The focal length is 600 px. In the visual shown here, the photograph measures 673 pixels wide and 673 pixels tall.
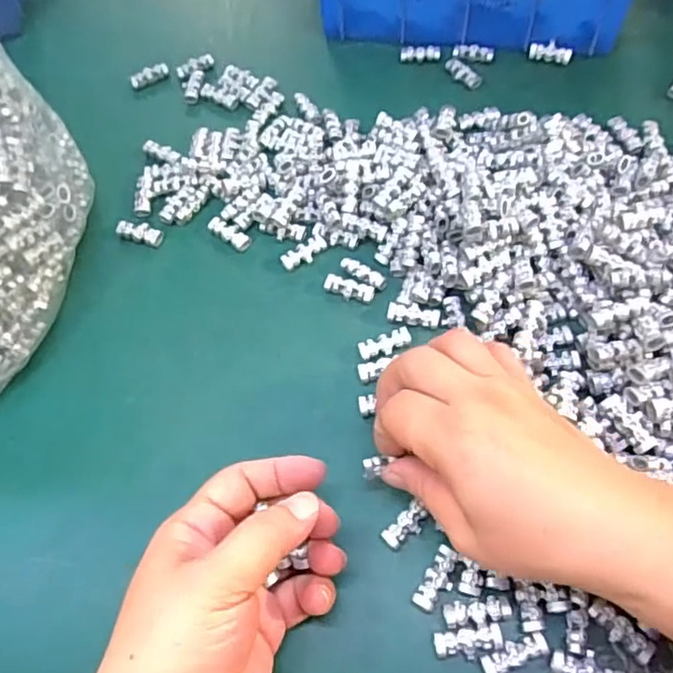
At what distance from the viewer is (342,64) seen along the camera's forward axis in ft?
1.513

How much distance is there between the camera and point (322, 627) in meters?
0.279

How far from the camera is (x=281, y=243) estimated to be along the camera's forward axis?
1.248ft

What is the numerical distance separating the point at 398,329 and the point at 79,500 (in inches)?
7.66

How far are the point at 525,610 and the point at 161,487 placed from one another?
190mm

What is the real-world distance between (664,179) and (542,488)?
0.247 meters

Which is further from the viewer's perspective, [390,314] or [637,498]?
[390,314]

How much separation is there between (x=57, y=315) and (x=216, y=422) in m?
0.121

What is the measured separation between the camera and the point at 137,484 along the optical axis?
316 millimetres

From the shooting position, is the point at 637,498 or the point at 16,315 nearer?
the point at 637,498

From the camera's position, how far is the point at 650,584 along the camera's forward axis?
21.0 cm

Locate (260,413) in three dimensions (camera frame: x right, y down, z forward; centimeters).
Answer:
(-4.3, 4.3, 33.5)

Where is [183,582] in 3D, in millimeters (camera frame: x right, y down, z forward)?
(-56, 90, 217)

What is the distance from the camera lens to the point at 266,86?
0.445 metres

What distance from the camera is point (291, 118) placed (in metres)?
0.427

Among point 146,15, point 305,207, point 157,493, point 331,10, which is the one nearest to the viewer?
point 157,493

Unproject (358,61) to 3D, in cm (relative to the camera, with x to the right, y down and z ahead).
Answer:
(1.7, -21.2, 45.9)

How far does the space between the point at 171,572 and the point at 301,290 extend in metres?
0.188

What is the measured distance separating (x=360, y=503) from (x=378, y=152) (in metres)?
0.225

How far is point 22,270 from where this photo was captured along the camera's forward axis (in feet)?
1.072

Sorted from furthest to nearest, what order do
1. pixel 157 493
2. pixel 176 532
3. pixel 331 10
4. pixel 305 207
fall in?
pixel 331 10 → pixel 305 207 → pixel 157 493 → pixel 176 532

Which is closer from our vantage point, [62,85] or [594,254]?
[594,254]

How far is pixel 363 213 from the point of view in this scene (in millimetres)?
376
